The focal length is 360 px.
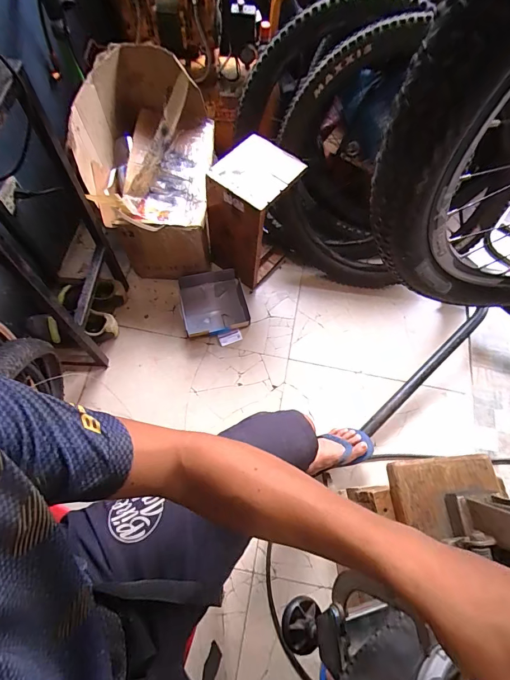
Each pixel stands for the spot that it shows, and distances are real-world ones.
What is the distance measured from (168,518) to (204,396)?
0.623 meters

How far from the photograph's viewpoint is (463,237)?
1140 millimetres

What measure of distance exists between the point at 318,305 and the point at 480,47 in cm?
107.0

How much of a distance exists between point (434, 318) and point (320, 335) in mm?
414

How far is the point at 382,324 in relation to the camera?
4.050ft

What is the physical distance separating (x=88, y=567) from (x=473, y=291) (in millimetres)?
629

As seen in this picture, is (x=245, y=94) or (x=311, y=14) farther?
(x=245, y=94)

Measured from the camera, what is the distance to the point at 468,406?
111.5 cm

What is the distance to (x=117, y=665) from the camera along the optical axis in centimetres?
37.8

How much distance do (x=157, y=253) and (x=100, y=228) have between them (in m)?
0.168

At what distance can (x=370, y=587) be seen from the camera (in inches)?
14.77

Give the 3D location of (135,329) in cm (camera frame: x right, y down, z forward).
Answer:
(-38.1, -3.3, 115.7)

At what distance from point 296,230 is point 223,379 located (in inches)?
22.43

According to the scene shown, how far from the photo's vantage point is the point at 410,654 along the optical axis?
309 mm

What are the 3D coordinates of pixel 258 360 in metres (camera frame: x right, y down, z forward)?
(0.010, 0.066, 1.164)

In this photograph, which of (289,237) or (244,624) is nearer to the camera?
(244,624)

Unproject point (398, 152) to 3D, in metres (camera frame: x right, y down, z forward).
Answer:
(0.109, -0.142, 0.275)

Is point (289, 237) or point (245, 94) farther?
point (289, 237)

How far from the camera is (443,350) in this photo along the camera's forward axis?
108.9 centimetres

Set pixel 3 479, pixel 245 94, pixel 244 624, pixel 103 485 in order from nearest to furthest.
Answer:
1. pixel 3 479
2. pixel 103 485
3. pixel 244 624
4. pixel 245 94

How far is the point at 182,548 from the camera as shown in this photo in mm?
476

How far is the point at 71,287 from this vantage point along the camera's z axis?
1124 millimetres

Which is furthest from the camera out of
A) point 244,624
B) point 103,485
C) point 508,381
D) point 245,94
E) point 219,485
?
point 508,381
